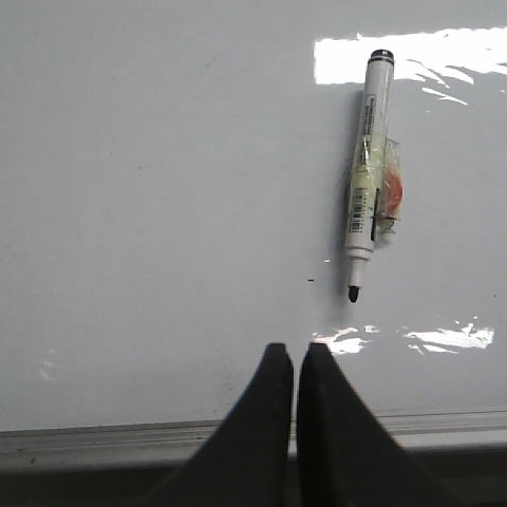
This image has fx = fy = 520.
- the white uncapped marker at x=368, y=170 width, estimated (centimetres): 1.6
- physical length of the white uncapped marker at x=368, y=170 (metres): 0.132
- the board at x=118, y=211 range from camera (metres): 0.277
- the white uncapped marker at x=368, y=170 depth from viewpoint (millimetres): 263
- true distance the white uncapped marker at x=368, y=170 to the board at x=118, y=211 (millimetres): 133
